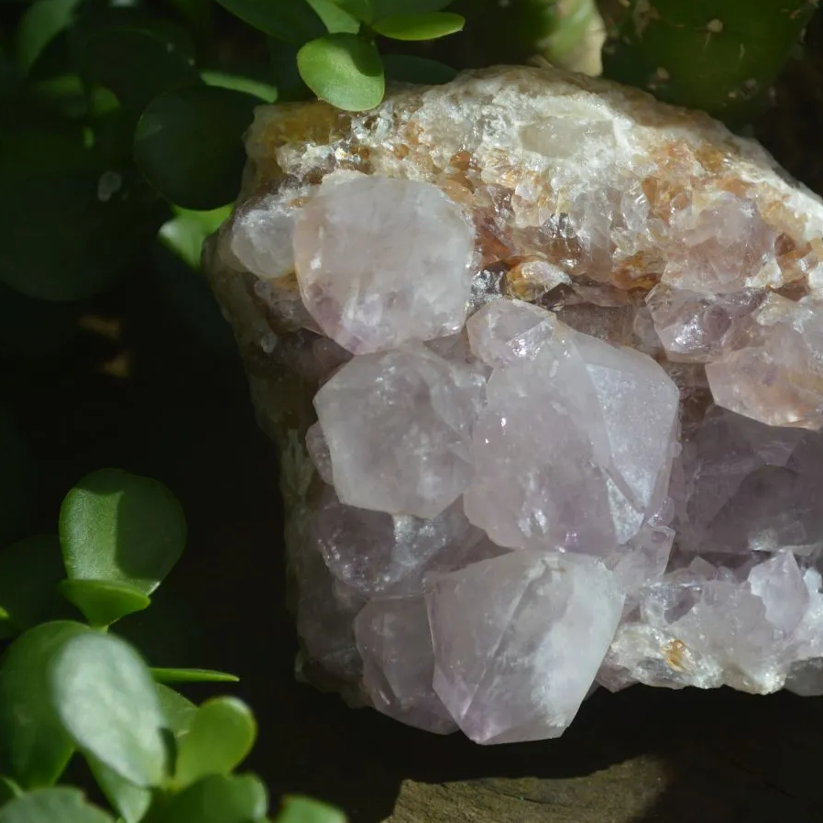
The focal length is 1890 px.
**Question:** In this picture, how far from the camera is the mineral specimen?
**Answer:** 27.8 centimetres.

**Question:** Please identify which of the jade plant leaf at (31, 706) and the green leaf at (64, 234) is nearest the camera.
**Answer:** The jade plant leaf.

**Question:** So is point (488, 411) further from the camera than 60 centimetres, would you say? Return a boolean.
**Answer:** False

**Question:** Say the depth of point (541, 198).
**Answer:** 29.2 centimetres.

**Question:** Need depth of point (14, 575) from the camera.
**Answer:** 27.8 centimetres.

